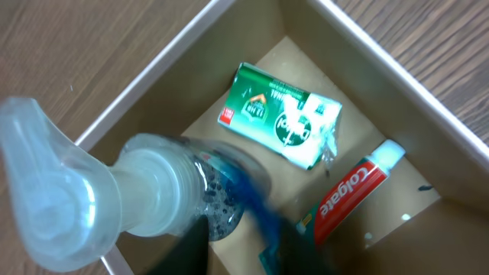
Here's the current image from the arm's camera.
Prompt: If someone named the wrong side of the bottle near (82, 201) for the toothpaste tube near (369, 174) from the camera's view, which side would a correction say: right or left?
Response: right

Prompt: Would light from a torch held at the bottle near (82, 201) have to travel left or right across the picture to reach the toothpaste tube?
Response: right

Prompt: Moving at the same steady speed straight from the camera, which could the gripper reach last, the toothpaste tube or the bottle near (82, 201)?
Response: the toothpaste tube

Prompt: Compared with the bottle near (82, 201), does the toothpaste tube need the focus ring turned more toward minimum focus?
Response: no

